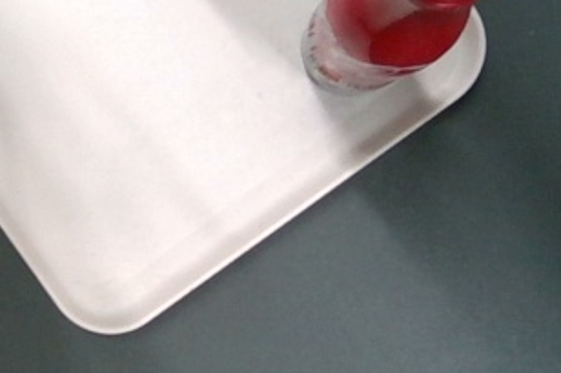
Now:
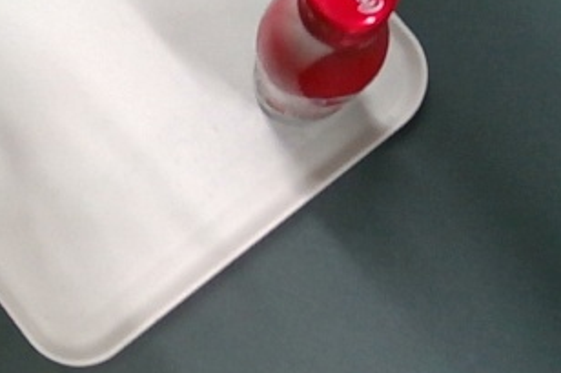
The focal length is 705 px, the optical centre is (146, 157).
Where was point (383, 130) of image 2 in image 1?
[435, 104]
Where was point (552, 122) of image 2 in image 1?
out of view
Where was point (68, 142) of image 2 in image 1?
[104, 103]
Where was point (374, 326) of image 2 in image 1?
[413, 306]
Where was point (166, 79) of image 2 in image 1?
[210, 41]
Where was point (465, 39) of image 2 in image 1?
[525, 13]
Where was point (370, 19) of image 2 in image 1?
out of view
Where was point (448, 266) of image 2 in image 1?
[494, 248]
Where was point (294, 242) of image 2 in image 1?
[335, 217]
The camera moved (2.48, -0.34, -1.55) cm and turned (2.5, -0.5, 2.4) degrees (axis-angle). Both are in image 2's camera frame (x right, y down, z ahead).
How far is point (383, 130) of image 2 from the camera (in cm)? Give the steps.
In image 1: (435, 104)
Lens distortion: small
Corrected for the turn = (435, 104) rotated by (-2.5, 0.5, -2.4) degrees = (440, 123)
Parallax in x = 440 - 383 = 57 px
Pixels from centre = 440 - 146 = 294 px
Depth = (focal length * move right - pixels from centre * move ahead) / parallax = (705 * 2.48 - 294 * (-1.55)) / 57 = (1748.4 - (-455.7)) / 57 = 2204.1 / 57 = 38.7 cm
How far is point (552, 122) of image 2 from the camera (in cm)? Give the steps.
In image 1: out of view, so can't triangulate
Depth: about 37.7 cm
